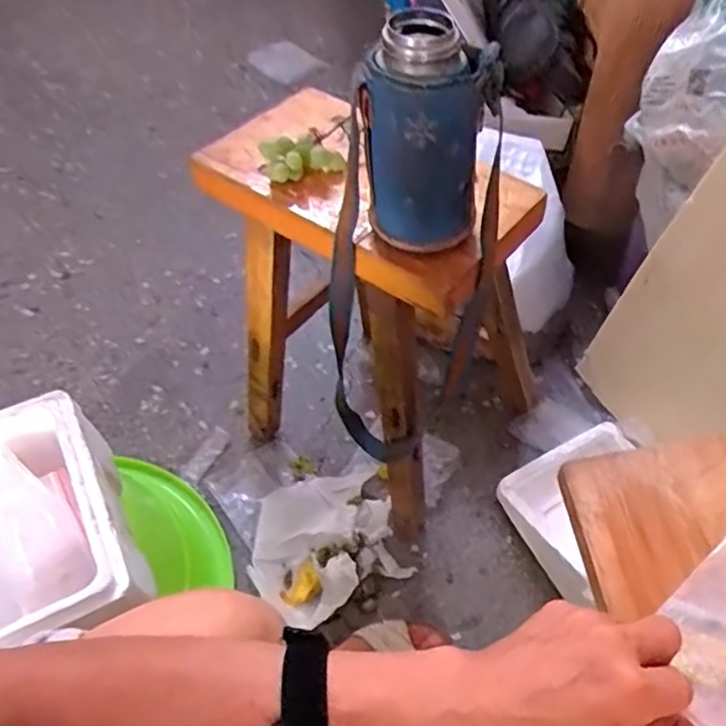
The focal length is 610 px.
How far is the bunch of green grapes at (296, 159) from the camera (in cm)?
62.4
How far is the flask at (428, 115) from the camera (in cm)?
50.5
